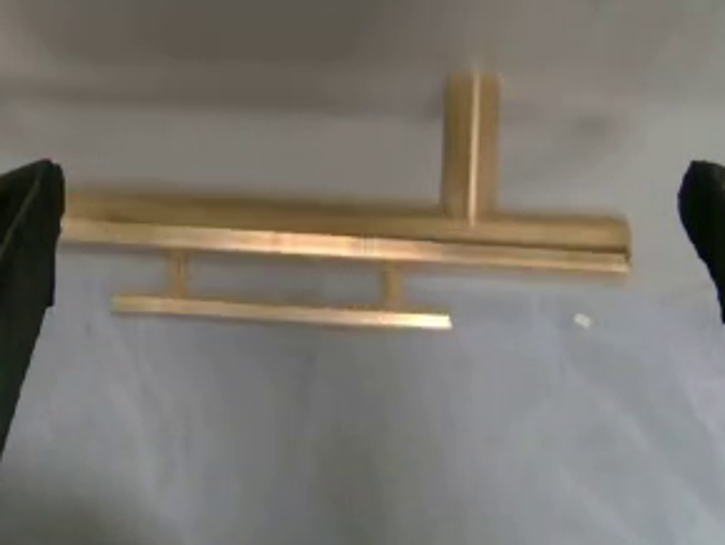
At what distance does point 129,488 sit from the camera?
1.719ft

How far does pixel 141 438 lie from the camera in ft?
1.733

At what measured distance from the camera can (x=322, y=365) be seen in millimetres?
540

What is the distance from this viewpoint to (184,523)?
1.717 feet

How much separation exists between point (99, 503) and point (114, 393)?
6.8 cm

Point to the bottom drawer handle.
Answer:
(282,310)

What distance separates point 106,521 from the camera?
522 mm

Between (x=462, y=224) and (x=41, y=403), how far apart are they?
0.443 m

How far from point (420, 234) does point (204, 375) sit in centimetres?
40.2

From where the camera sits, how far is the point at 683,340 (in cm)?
55.5

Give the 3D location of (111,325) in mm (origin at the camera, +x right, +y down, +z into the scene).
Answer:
(-165, 34, 537)

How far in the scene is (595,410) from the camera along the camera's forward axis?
1.777 feet

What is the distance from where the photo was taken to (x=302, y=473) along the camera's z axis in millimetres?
529

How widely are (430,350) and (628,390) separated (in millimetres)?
129

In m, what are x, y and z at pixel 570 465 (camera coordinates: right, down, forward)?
(0.130, 0.120, 0.537)
